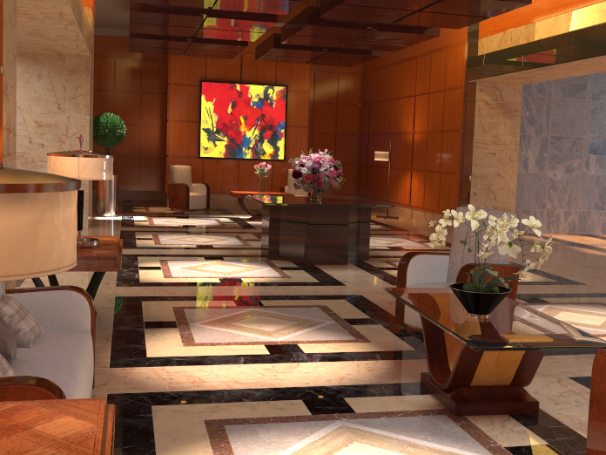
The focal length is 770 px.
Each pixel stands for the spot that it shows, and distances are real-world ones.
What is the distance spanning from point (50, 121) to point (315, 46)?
5235 millimetres

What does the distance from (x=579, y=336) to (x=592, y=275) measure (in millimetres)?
5926

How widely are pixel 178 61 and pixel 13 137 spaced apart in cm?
1087

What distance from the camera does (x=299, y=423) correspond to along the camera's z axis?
386 centimetres

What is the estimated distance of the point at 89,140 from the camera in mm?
12394

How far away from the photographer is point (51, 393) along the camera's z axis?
2.44 m

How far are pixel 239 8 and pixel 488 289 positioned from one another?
752cm

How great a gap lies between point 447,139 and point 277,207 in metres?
6.27

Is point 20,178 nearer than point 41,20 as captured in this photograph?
Yes

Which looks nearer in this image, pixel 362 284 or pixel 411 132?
pixel 362 284

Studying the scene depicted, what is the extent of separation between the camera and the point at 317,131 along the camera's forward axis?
2021 centimetres

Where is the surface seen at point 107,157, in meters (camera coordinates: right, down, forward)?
(-1.37, -0.49, 5.45)

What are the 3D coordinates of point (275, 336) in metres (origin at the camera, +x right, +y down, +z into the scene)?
(-0.20, 0.80, 5.64)

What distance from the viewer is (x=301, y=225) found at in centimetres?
943

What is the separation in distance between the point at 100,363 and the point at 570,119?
1177cm

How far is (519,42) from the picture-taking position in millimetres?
12229

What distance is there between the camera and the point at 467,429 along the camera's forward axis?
3.85 m

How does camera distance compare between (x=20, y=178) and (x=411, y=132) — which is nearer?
(x=20, y=178)

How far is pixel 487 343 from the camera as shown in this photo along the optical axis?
11.7 ft

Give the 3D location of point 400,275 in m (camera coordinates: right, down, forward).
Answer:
(0.75, 0.37, 5.98)

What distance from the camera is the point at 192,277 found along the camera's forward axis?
8097 mm

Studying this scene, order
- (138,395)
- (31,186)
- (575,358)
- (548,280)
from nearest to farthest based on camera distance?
(31,186) → (138,395) → (575,358) → (548,280)

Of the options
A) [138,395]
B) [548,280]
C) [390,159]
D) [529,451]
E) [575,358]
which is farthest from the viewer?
[390,159]
